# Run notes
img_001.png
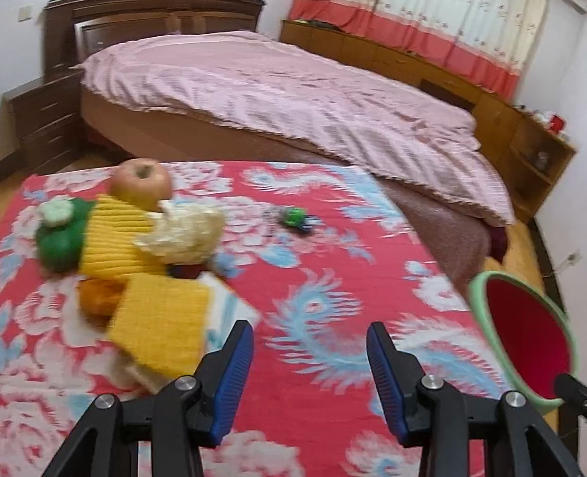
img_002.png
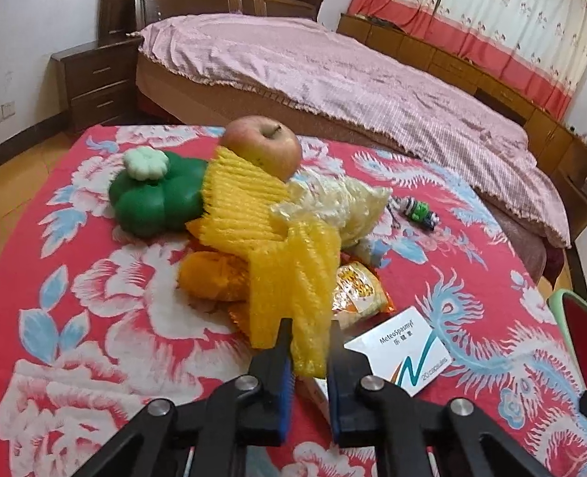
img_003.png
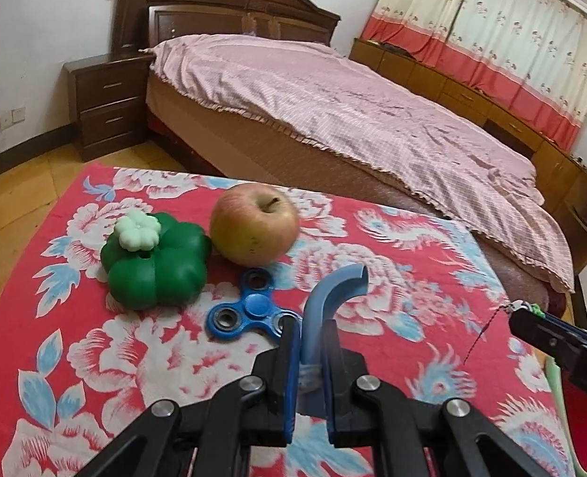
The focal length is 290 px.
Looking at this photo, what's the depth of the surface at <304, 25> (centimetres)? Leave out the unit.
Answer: 200.3
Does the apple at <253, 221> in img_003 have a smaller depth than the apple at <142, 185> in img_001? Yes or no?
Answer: yes
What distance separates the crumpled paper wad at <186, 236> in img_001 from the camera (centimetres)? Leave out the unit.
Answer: 21.2
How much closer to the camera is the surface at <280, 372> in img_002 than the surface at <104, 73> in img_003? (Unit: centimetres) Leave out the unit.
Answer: 91.2
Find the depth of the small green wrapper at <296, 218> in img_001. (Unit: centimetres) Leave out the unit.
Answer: 31.3
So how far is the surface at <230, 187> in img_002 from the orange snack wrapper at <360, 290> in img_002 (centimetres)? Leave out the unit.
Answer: 10.4
